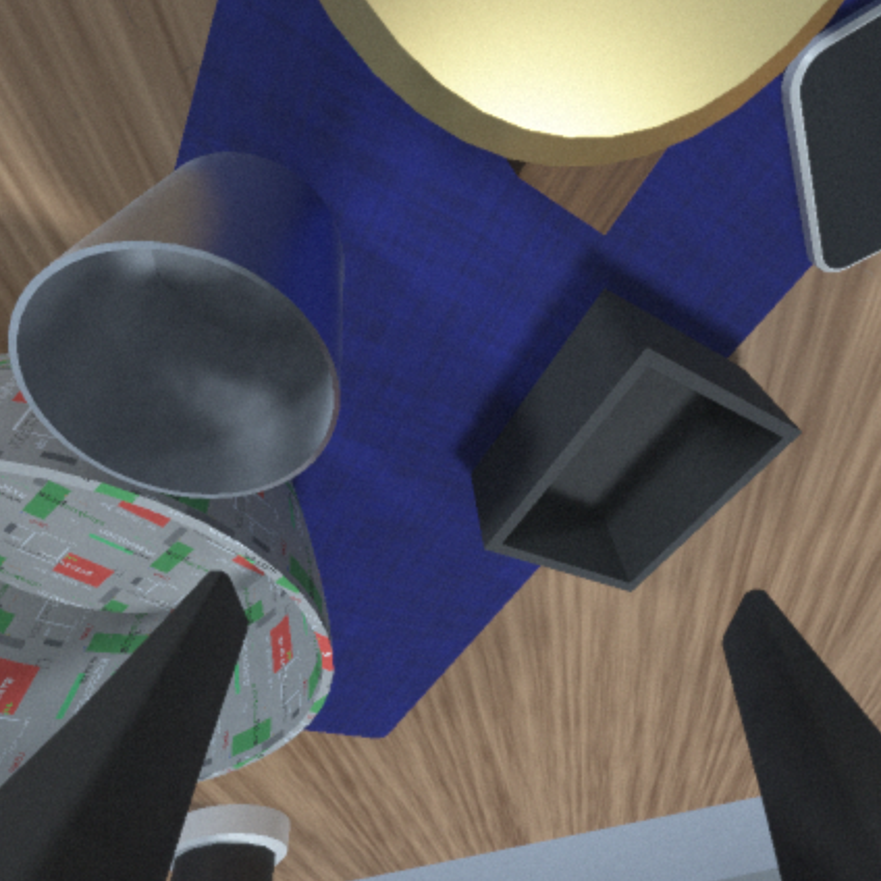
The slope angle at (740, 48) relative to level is 0 degrees.
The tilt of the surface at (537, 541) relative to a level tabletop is 90 degrees.
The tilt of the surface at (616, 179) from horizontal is 0 degrees.
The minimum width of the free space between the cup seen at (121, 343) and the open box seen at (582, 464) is 81 mm.
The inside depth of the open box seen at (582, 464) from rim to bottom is 39 mm.
